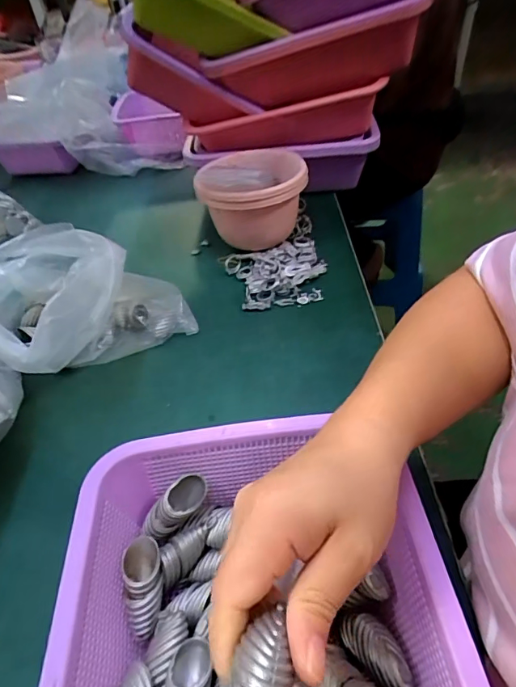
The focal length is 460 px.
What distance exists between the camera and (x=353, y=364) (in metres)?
0.483

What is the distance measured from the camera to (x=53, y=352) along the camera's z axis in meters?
0.429

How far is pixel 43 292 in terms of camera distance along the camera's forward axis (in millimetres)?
498

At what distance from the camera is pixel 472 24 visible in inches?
65.35

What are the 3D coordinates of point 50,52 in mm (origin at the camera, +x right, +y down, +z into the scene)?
(-569, -798, 1261)

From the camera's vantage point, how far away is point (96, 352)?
516mm

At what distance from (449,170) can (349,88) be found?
1.417 metres

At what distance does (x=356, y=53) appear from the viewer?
0.535 m

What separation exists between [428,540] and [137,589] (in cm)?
19.1

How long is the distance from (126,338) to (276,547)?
38.2 centimetres

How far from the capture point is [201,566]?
333 mm

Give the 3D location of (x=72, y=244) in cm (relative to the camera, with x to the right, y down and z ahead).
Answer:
(-19.2, -10.2, 47.5)

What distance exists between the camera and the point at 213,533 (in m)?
0.332

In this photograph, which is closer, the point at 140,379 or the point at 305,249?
the point at 140,379

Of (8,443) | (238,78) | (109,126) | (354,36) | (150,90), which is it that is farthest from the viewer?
(109,126)

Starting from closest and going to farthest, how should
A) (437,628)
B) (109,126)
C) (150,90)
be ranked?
(437,628) → (150,90) → (109,126)

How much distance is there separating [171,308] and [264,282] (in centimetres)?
12.3

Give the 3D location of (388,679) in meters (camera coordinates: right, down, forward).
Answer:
(0.076, 0.195, 0.266)

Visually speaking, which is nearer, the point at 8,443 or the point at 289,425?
the point at 289,425

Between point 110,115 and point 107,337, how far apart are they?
521 millimetres

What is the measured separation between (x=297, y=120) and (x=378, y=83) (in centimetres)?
10.9

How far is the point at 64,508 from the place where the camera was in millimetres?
405
